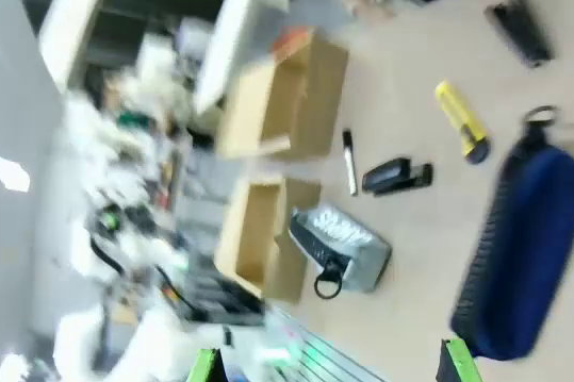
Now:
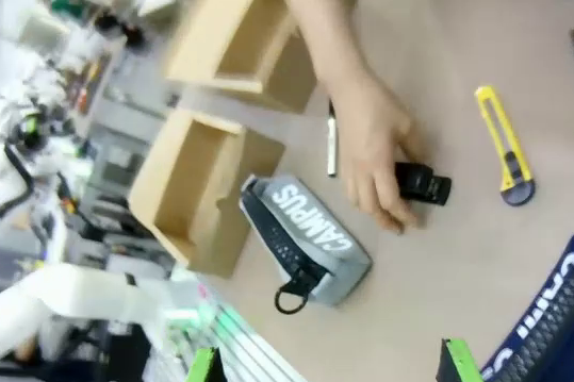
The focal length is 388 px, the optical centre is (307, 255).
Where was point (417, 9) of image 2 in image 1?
[387, 45]
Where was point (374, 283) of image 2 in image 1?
[396, 264]
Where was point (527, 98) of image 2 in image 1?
[470, 79]
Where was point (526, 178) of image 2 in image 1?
[478, 138]
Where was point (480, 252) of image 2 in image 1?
[462, 209]
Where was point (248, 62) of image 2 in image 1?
[281, 125]
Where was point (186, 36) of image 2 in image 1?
[232, 120]
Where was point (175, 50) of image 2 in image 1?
[226, 134]
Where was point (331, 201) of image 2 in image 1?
[358, 214]
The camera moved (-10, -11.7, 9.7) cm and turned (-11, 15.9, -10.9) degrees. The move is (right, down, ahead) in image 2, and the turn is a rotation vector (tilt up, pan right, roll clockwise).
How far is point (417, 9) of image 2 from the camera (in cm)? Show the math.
Same point in image 1: (387, 45)
Lens distortion: too large to triangulate
Depth by eye ≈ 46.9 cm
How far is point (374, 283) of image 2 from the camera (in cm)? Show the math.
Same point in image 1: (396, 264)
Lens distortion: small
Corrected for the turn = (396, 264) rotated by (11, -15.9, 10.9) degrees = (291, 196)
Disparity in y = 196 - 283 = -87 px
Pixels from centre = 196 - 255 = -59 px
Depth = (focal length × move down - pixels from centre × move ahead) / disparity = (388 × (-11.7) - (-59) × 9.7) / (-87) = (-4539.6 - (-572.3)) / (-87) = -3967.3 / (-87) = 45.6 cm
